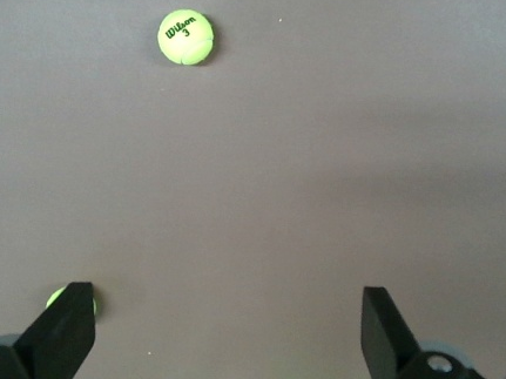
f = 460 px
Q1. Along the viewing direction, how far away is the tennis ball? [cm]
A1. About 56.3 centimetres

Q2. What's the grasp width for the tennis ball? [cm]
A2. About 7.0 centimetres

